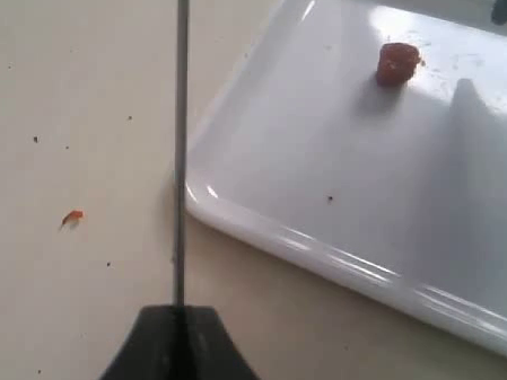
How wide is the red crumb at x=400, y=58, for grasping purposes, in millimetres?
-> 18 mm
